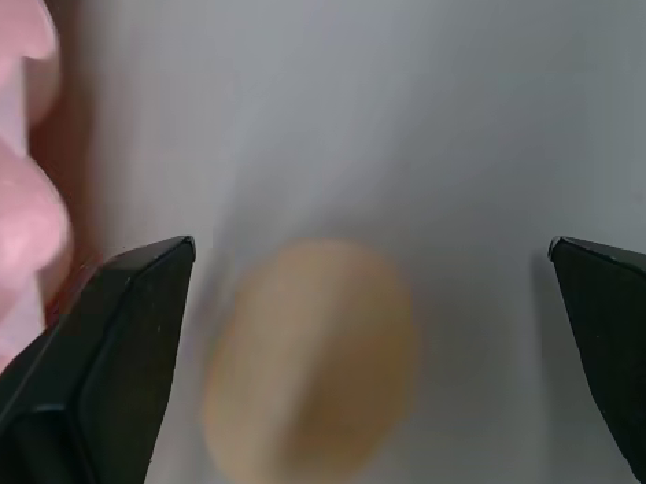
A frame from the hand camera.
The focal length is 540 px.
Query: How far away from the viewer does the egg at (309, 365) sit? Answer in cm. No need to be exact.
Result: 11 centimeters
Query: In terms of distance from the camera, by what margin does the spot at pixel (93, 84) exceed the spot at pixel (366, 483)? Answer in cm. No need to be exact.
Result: 4 centimeters
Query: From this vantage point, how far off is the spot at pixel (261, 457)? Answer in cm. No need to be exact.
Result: 10 centimeters
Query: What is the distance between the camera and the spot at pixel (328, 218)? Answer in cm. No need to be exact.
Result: 12 centimeters
